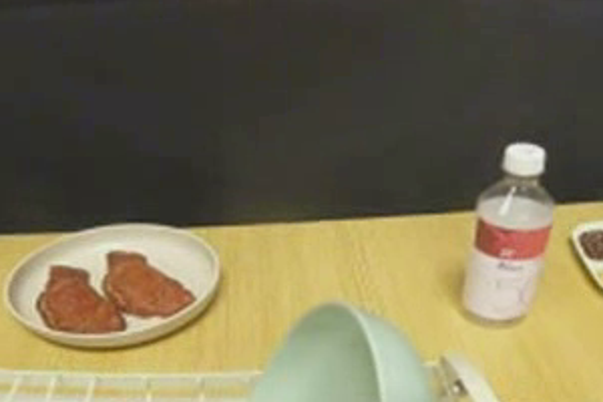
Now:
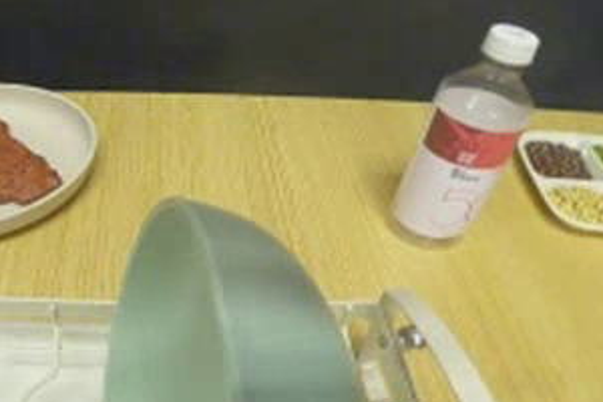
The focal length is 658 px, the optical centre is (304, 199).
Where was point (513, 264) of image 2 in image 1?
[569, 334]
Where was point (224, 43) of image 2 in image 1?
[314, 176]
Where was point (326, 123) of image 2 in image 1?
[407, 235]
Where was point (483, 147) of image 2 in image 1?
[519, 243]
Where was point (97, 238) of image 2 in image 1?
[227, 338]
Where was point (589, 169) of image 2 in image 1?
out of view
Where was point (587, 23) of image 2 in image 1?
out of view
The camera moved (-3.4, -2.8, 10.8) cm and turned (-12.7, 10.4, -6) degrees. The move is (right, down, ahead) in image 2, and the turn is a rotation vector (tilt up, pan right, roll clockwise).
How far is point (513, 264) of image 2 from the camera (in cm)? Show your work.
Same point in image 1: (569, 334)
Lens distortion: too large to triangulate
Depth by eye ~ 45.5 cm
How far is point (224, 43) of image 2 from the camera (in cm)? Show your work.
Same point in image 1: (314, 176)
Lens distortion: too large to triangulate
Depth by eye ~ 59.3 cm
